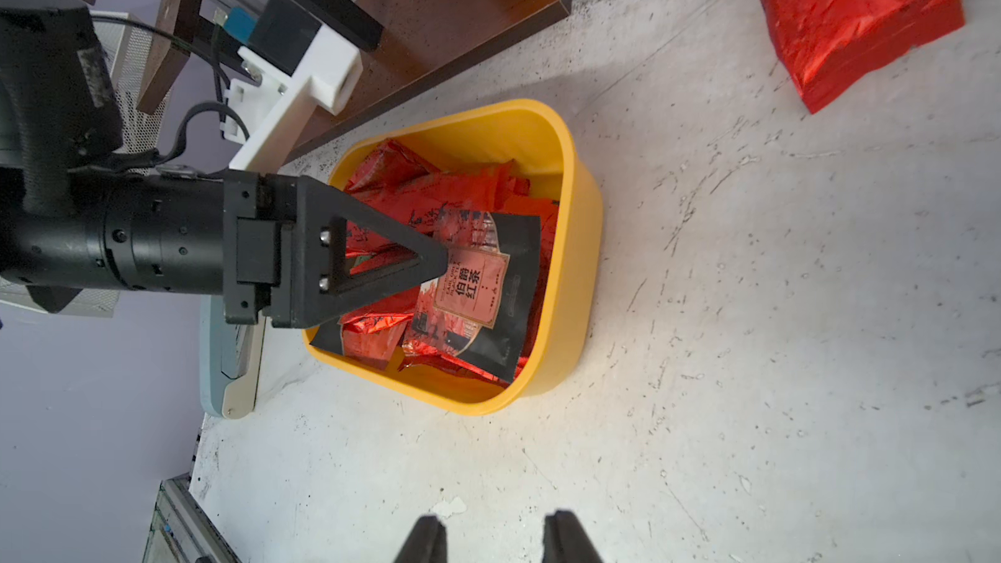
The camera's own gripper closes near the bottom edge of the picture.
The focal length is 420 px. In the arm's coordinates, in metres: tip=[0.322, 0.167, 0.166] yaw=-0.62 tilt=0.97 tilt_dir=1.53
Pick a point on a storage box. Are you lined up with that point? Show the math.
Storage box: pixel (579, 269)
Where the gripper would land if it went straight down: (684, 482)
Gap right in the image ≈ -0.029 m
Gap up in the image ≈ 0.100 m
Image right, in the arm's axes = (cos(yaw), sin(yaw)) = (cos(-0.62), sin(-0.62)) = (0.814, -0.581)
Image up, in the arm's axes = (-sin(yaw), cos(yaw)) = (0.581, 0.814)
Move = gap right · image right + gap up · image up = -0.029 · (0.814, -0.581) + 0.100 · (0.581, 0.814) = (0.034, 0.098) m
Target = tip + move = (0.322, 0.167) + (0.034, 0.098) = (0.356, 0.265) m
Distance to move = √(0.034² + 0.098²) = 0.104 m
Lined up (within 0.02 m)? 0.104 ≥ 0.02, so no
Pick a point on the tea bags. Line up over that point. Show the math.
Tea bags: pixel (393, 178)
Where the gripper would land if it went straight down: (684, 482)
Gap right in the image ≈ -0.167 m
Gap up in the image ≈ 0.193 m
Image right, in the arm's axes = (cos(yaw), sin(yaw)) = (cos(-0.62), sin(-0.62)) = (0.814, -0.581)
Image up, in the arm's axes = (-sin(yaw), cos(yaw)) = (0.581, 0.814)
Move = gap right · image right + gap up · image up = -0.167 · (0.814, -0.581) + 0.193 · (0.581, 0.814) = (-0.024, 0.254) m
Target = tip + move = (0.322, 0.167) + (-0.024, 0.254) = (0.298, 0.421) m
Distance to move = √((-0.024)² + 0.254²) = 0.255 m
Lined up already (within 0.02 m)? 0.255 ≥ 0.02, so no
